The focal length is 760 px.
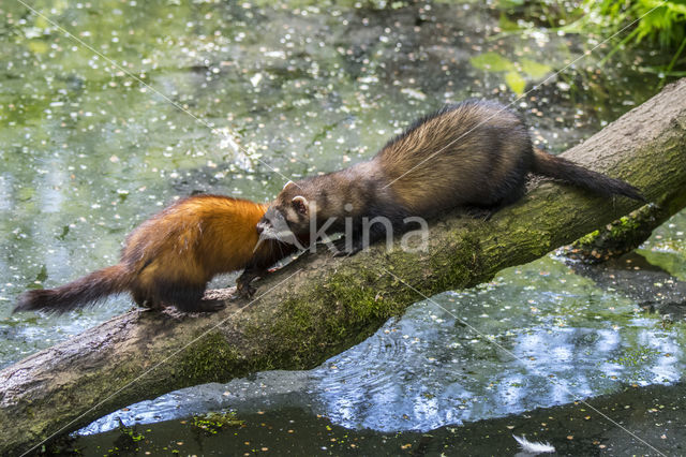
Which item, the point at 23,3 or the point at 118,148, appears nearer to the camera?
the point at 118,148

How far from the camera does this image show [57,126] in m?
7.87

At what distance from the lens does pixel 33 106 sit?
814 centimetres

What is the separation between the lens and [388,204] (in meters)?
4.77

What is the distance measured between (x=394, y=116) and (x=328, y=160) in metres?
1.21

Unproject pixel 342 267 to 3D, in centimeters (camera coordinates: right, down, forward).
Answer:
(0, 23, 453)

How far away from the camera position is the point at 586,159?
5.09 metres

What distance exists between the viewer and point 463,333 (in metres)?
5.58

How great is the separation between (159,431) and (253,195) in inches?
117

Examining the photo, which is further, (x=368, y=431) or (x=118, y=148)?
(x=118, y=148)

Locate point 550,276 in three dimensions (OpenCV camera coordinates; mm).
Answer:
(1714, 394, 6270)

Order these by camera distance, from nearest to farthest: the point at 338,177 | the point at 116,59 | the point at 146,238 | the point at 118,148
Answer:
the point at 146,238
the point at 338,177
the point at 118,148
the point at 116,59

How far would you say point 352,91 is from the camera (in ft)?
29.1

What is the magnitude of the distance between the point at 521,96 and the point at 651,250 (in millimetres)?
2796

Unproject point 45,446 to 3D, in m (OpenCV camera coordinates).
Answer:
(-1.62, 1.18, 4.12)

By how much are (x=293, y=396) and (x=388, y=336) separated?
96 centimetres

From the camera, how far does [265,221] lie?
455 centimetres

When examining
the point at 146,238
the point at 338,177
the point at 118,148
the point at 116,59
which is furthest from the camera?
the point at 116,59

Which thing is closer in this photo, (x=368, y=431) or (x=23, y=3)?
(x=368, y=431)

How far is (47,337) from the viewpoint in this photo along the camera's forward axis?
211 inches

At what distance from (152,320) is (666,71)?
7511 mm

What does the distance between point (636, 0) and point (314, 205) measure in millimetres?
7410

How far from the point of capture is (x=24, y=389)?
396 centimetres
